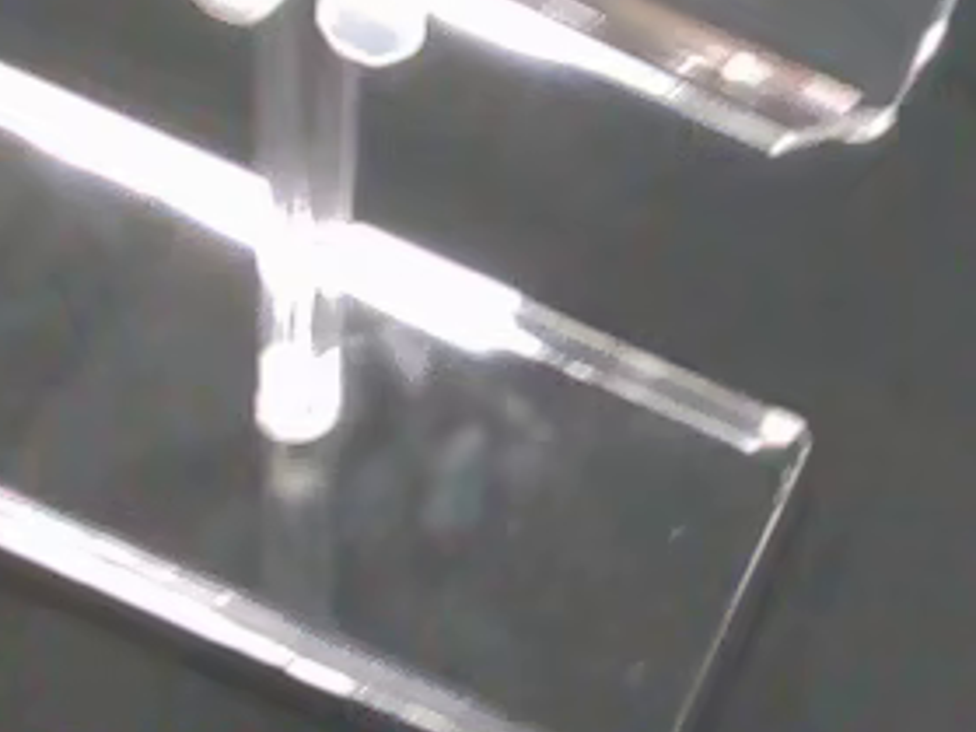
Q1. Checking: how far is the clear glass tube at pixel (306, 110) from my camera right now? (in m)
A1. The clear glass tube at pixel (306, 110) sits about 0.362 m away.

